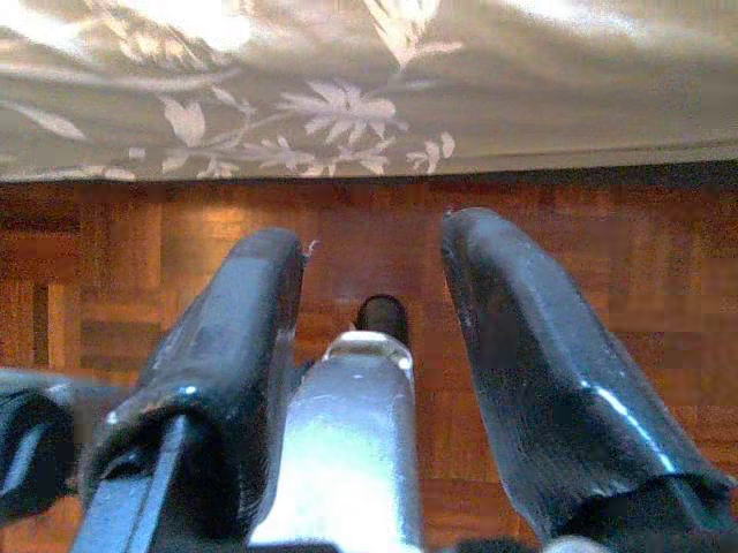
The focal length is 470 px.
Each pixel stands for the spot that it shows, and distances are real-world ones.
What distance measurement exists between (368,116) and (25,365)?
72.1 centimetres

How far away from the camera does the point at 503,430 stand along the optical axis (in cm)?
7.3

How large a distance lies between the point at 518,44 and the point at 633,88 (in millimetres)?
87

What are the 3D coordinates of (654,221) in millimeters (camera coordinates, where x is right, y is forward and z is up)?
(411, 636, 73)

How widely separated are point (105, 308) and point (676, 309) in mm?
856

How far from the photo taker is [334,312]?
2.204 feet

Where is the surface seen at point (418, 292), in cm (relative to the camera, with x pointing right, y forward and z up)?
(7.8, 65.6, -2.7)

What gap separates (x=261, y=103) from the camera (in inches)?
12.42

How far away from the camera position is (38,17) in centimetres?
25.4

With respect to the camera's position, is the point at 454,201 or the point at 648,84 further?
the point at 454,201

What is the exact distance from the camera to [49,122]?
342mm

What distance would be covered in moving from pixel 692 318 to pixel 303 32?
2.211 feet

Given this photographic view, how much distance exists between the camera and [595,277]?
65.4 centimetres

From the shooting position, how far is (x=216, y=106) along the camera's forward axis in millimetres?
321

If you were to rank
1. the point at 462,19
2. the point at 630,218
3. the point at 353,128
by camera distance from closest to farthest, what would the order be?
the point at 462,19
the point at 353,128
the point at 630,218

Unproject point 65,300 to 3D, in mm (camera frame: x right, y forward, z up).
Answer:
(-473, 720, -43)

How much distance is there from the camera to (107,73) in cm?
28.3

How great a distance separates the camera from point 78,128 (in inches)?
13.85

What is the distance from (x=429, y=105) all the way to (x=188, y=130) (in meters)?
0.19

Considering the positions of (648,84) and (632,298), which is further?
(632,298)

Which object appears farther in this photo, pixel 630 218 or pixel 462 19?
pixel 630 218

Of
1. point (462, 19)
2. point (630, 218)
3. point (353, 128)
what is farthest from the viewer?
point (630, 218)

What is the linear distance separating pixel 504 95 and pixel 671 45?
3.55 inches
